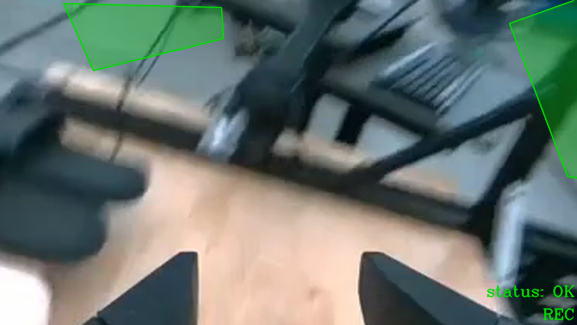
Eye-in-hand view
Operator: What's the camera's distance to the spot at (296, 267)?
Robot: 65.3 centimeters.
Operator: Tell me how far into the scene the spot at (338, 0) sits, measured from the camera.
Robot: 87.1 centimeters.
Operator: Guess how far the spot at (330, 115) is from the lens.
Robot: 110.7 centimeters.
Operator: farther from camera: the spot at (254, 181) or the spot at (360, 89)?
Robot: The spot at (360, 89).
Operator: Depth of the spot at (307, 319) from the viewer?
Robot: 57.3 centimeters.
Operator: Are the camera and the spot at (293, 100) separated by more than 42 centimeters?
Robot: Yes.
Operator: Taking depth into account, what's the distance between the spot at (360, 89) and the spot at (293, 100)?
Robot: 36.8 centimeters.
